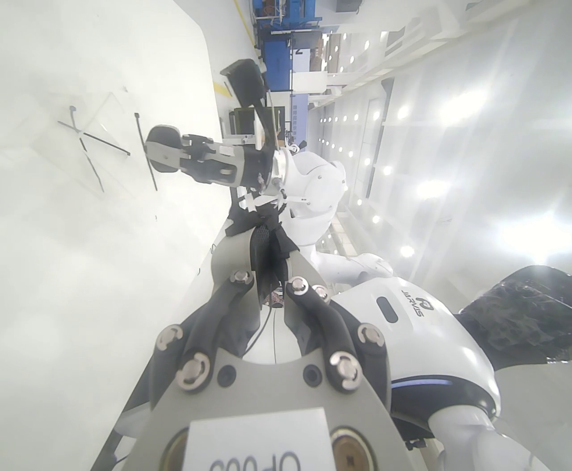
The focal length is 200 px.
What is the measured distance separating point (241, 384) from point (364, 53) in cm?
742.7

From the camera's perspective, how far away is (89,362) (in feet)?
0.84

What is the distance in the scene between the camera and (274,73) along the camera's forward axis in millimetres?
5386

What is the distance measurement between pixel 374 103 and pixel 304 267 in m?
7.05

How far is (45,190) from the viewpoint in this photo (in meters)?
0.21

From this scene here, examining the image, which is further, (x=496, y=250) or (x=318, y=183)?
(x=496, y=250)

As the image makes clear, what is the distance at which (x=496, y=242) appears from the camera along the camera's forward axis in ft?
10.79

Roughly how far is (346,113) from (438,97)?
260.6 cm

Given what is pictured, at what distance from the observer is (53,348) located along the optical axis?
0.706 feet

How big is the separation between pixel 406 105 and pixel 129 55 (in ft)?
19.93

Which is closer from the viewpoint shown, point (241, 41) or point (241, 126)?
point (241, 126)

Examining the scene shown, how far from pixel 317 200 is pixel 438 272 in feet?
16.92

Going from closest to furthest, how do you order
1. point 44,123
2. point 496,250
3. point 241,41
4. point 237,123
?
point 44,123
point 237,123
point 496,250
point 241,41

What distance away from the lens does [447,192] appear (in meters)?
3.92

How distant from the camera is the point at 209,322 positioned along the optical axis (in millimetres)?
73

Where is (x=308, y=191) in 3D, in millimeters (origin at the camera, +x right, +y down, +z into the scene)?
(51, -66, 303)

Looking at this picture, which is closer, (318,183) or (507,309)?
(318,183)

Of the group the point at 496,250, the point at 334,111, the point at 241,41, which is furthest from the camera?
the point at 334,111

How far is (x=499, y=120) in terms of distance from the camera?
3178 mm

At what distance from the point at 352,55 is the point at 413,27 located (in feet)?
5.44

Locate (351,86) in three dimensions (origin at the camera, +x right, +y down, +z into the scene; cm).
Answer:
(218.8, -424.1, 570.8)

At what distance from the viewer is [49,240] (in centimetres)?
21.3

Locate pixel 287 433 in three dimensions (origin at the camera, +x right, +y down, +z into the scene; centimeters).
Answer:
(0.3, 4.7, 4.7)
